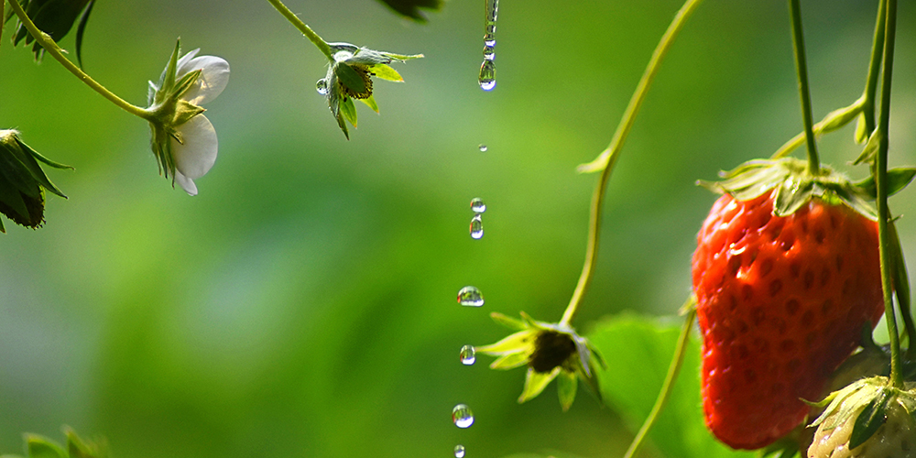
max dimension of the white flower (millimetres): 21
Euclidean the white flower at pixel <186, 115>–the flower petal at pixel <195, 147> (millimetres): 5
